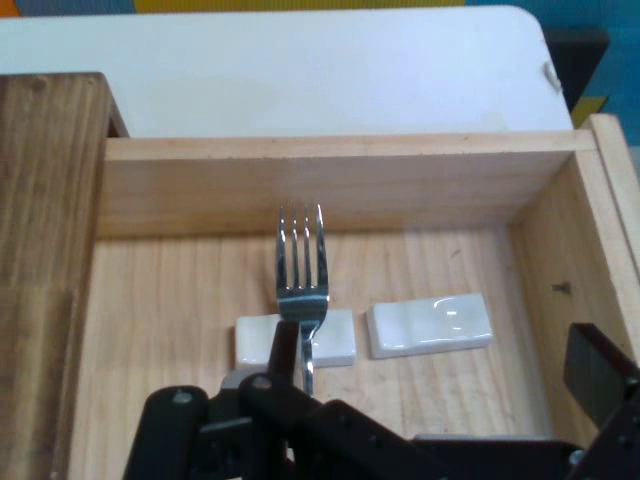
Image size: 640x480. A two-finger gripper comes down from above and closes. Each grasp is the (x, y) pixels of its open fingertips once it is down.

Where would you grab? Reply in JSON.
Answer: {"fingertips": [[416, 293], [435, 370]]}

